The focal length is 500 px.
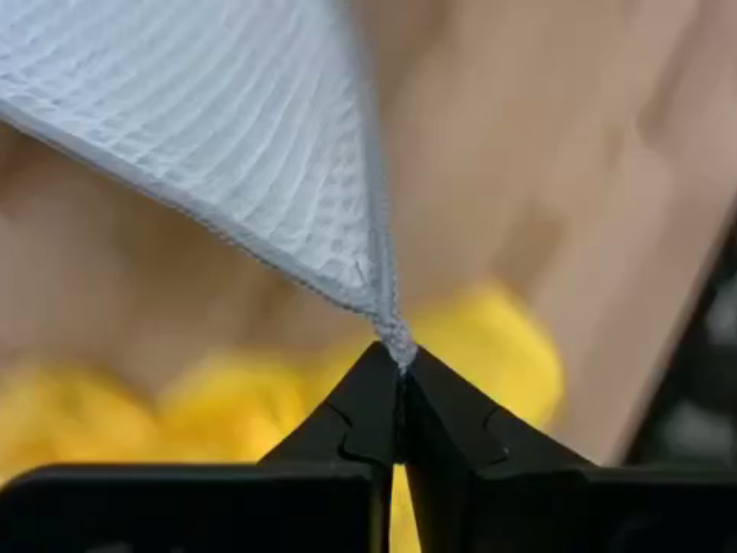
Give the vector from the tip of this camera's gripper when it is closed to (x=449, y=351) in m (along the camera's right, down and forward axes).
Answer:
(0.031, 0.016, 0.129)

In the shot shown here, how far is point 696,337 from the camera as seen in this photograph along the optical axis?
315 millimetres

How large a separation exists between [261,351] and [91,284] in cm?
7.1

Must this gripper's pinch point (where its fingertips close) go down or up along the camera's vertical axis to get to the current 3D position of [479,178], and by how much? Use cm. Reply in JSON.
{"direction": "up", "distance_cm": 6.8}

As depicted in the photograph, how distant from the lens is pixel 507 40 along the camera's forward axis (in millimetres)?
250

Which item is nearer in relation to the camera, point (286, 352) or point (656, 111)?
point (286, 352)

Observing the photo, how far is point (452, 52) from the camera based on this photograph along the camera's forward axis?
0.783 feet

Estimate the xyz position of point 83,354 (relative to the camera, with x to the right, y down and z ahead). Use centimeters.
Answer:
(-10.9, 3.0, 18.6)

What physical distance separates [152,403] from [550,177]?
221 mm

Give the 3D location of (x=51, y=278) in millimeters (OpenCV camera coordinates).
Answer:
(-118, 1, 181)

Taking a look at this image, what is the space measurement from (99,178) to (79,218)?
0.055 ft

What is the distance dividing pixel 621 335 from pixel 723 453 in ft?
0.421

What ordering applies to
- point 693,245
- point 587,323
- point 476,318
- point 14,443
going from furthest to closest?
point 693,245 > point 587,323 > point 476,318 > point 14,443

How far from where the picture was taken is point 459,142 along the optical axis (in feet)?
0.797

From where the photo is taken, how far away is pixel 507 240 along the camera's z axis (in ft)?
0.841

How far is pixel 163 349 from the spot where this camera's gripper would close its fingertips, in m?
0.126

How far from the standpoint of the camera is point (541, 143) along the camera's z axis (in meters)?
0.261

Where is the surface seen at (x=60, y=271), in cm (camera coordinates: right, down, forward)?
(-11.5, -0.2, 18.2)

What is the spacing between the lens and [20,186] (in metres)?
0.176

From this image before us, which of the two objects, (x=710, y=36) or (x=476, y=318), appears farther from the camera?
(x=710, y=36)

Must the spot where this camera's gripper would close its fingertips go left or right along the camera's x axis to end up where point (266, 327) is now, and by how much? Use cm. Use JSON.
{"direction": "left", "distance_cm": 5.2}

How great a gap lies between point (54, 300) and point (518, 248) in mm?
211

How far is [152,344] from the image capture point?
0.195 meters

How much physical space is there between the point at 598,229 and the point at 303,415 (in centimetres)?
19.0

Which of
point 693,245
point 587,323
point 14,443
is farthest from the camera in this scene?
point 693,245

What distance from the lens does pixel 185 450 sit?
7.56 inches
